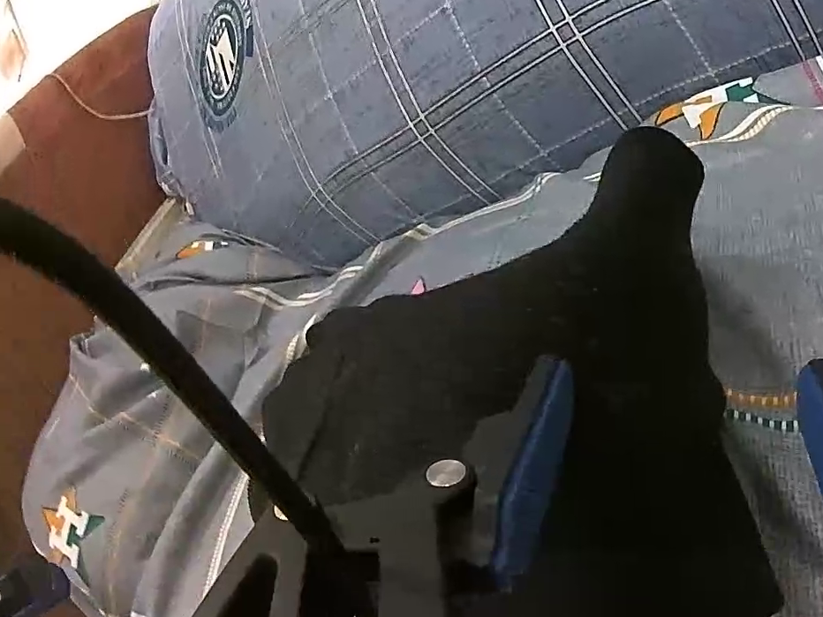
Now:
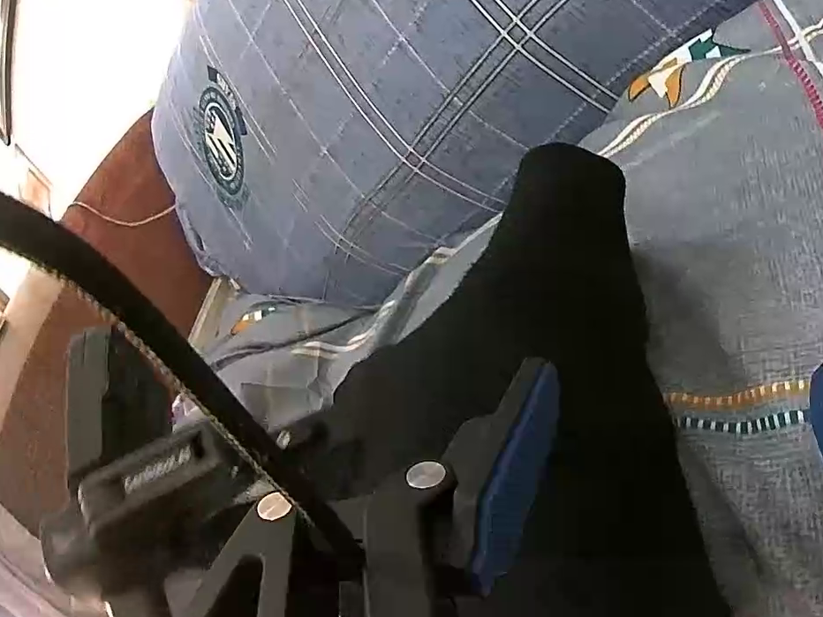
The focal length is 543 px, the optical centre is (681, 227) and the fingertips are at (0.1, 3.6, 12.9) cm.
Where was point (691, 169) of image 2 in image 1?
[733, 195]
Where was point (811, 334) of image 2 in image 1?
out of view
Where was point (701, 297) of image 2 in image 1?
[749, 307]
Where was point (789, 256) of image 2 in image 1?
out of view
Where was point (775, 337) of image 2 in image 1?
out of view
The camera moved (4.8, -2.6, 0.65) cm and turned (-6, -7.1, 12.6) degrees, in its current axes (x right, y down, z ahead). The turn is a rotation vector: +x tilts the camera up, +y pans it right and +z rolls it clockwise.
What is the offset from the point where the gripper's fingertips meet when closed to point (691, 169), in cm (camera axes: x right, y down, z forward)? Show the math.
In image 1: (733, 195)
Lens distortion: small
With the camera's turn undone = (733, 195) rotated by (6, 7.1, -12.6) degrees = (788, 118)
Disparity in x = 788 − 691 = 97 px
Pixels from centre = 788 − 681 = 107 px
Depth = (focal length × move right − pixels from centre × move ahead) / disparity = (543 × 4.8 − 107 × 0.65) / 97 = (2606.4 − 69.55) / 97 = 2536.85 / 97 = 26.2 cm
Right of the camera = (x − centre x) × depth / focal length = (691 − 681) × 26.2 / 543 = 0.5 cm
Down from the camera = (y − centre y) × depth / focal length = (169 − 227) × 26.2 / 543 = -2.8 cm
From the fingertips = (right, down, depth) − fingertips = (0.5, -2.8, 26.2) − (0.1, 3.6, 12.9) = (0.4, -6.4, 13.3) cm
Would closing now pinch that exact spot? no
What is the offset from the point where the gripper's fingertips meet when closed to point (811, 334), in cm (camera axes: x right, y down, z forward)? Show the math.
In image 1: out of view, so can't triangulate
Depth ≈ 16.2 cm
Right of the camera ≈ 4.0 cm
Down from the camera ≈ 3.3 cm
From the fingertips = (right, down, depth) − fingertips = (4.0, 3.3, 16.2) − (0.1, 3.6, 12.9) = (3.9, -0.3, 3.3) cm
Would closing now pinch that exact spot? no
